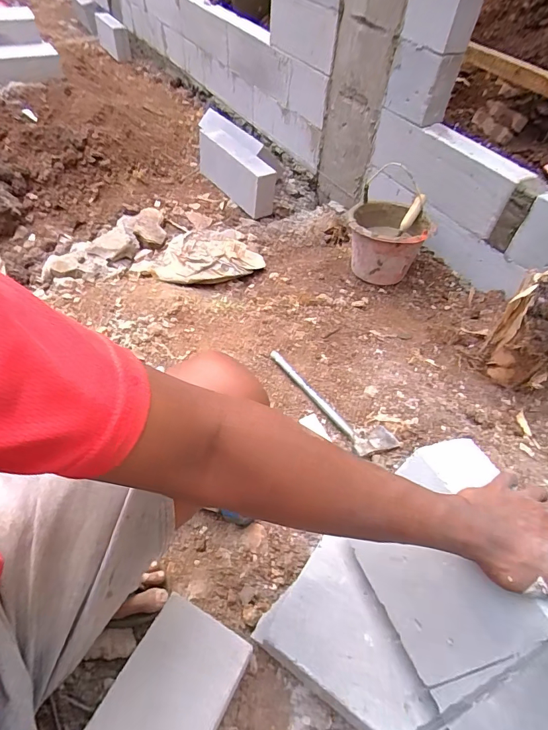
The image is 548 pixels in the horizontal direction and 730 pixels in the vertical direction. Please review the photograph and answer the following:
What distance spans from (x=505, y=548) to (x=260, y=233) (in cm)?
161.6

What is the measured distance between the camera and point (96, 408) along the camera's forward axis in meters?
0.207

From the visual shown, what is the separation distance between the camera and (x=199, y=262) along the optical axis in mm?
1376

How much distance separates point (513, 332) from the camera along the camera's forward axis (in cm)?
94.4

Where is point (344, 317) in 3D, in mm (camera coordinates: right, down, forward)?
(212, -142, 1225)

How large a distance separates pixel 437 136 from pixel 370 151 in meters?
0.286

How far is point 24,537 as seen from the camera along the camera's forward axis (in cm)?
37.2

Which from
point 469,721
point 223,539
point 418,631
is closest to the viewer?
point 469,721

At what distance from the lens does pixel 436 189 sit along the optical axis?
140.3 centimetres

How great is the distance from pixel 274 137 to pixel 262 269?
0.948 meters

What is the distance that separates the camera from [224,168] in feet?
6.052

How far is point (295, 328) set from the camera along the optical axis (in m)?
1.056

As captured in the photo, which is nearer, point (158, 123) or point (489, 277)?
point (489, 277)

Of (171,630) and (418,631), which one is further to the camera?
(171,630)

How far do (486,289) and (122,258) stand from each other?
130.3cm

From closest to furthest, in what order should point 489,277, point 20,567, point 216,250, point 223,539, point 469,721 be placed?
1. point 20,567
2. point 469,721
3. point 223,539
4. point 489,277
5. point 216,250

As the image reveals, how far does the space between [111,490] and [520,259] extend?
1328mm

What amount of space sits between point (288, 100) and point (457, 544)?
205.0 centimetres

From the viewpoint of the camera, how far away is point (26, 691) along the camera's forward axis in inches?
13.76

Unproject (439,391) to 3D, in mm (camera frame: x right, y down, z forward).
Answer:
(391, 62, 960)

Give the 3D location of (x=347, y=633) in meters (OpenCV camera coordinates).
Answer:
(0.095, 0.348, 0.527)

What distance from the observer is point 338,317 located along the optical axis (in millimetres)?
1211

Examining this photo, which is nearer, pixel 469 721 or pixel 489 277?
pixel 469 721
